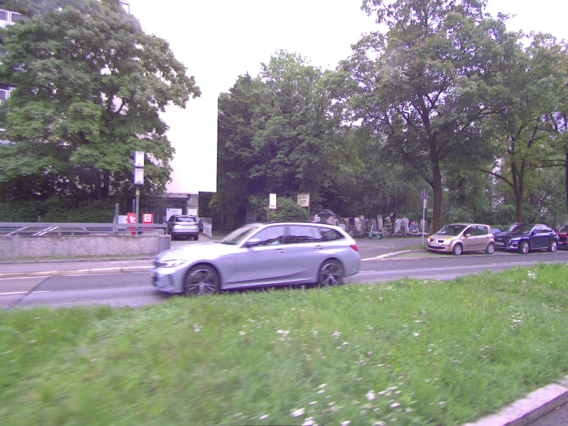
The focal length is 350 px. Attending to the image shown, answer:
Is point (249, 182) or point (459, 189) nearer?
point (249, 182)

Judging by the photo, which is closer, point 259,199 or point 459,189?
point 259,199

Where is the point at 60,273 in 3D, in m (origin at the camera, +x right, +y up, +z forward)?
(-6.32, -1.64, 9.72)

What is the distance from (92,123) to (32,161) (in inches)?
125

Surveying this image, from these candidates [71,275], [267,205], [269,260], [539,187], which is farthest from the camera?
[539,187]

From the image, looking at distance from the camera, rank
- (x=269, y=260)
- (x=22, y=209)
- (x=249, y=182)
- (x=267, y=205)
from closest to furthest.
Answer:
(x=269, y=260), (x=22, y=209), (x=267, y=205), (x=249, y=182)

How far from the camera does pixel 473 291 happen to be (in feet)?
19.9

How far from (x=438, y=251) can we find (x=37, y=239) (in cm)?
1701

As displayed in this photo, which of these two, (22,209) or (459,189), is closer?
(22,209)

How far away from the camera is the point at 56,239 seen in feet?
39.4

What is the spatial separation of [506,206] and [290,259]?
37305 millimetres

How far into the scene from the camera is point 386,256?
15067 mm

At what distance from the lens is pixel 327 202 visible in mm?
37455

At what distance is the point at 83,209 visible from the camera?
18887 millimetres

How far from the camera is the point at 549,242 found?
847 inches

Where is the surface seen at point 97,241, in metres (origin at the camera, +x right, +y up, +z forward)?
(-6.80, -1.01, 12.56)

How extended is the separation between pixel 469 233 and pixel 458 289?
1384 cm

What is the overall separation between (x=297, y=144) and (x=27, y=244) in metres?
18.1

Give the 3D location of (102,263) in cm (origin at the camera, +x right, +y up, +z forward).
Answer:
(-571, -152, 1083)

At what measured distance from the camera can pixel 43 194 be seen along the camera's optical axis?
20703 mm

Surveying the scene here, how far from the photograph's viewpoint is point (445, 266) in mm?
11158

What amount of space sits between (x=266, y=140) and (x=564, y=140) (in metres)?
22.8

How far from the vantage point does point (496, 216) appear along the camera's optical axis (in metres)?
36.9
